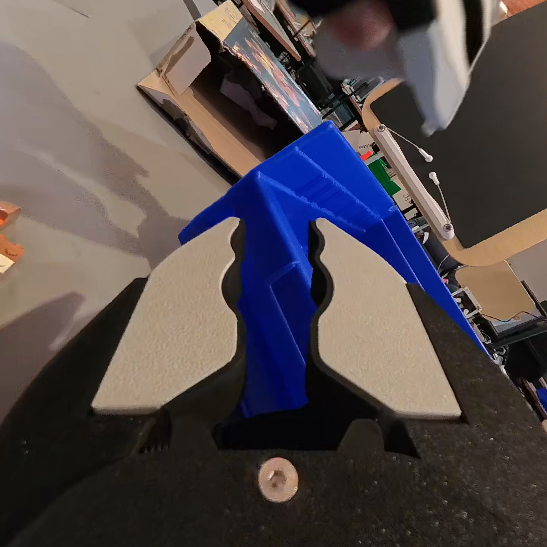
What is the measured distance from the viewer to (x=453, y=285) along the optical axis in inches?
84.67

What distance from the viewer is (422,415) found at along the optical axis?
0.215ft

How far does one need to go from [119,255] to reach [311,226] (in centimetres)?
15.6

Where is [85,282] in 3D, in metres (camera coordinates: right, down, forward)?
(-0.109, 0.004, 0.199)

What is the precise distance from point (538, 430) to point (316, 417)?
0.13m

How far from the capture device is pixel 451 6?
0.11 metres

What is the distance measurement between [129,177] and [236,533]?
0.27 m

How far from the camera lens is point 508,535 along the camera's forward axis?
0.05 meters

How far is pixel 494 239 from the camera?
492mm

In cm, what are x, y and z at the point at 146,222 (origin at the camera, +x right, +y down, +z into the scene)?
(-9.8, -4.1, 25.8)

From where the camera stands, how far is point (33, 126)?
0.22m

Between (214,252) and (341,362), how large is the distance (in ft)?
0.17

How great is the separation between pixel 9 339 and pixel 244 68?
497 millimetres

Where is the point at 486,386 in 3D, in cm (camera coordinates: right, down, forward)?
(4.3, 2.2, 7.0)

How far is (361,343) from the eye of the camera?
3.08 inches

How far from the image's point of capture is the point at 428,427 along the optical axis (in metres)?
0.06

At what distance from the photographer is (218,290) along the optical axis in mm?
92
